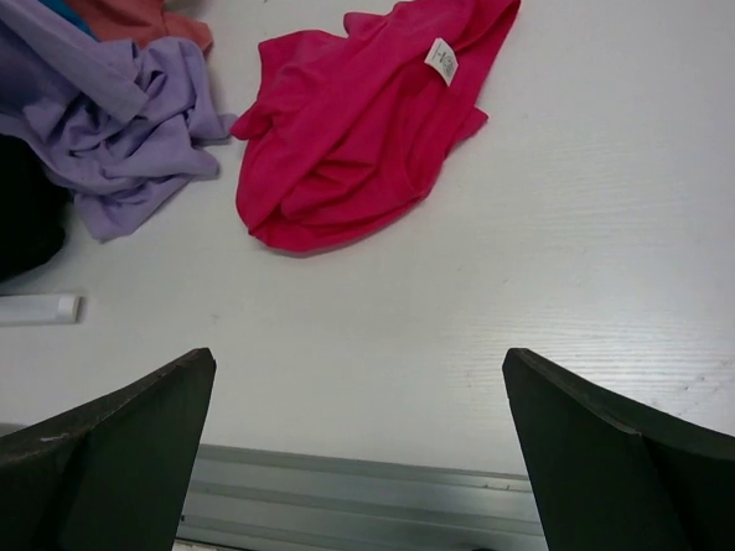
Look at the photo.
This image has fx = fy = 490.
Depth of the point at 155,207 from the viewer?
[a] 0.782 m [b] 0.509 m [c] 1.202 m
[b]
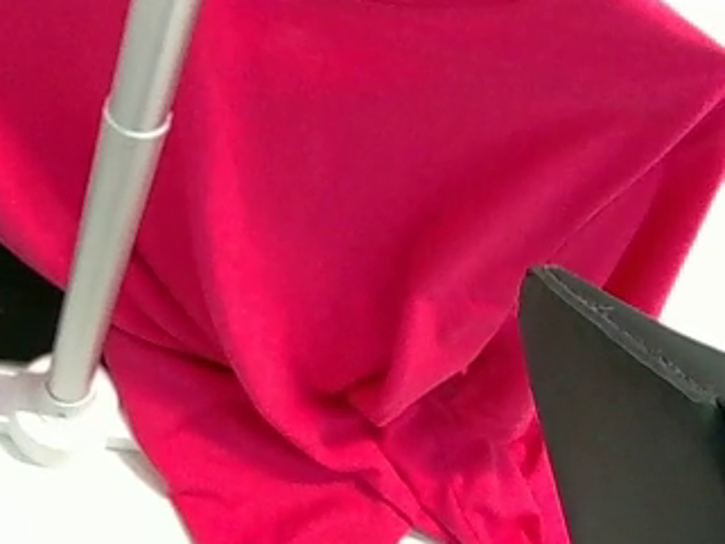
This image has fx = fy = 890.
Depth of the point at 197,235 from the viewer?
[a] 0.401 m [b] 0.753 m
[a]
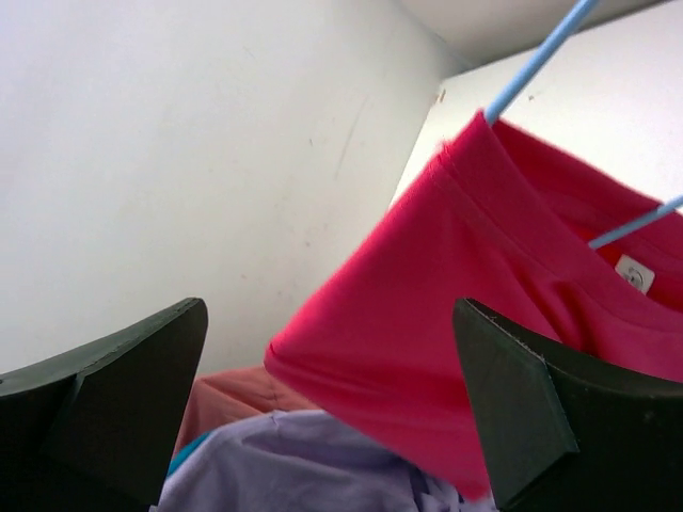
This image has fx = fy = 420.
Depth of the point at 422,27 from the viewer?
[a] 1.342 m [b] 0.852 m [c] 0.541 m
[b]
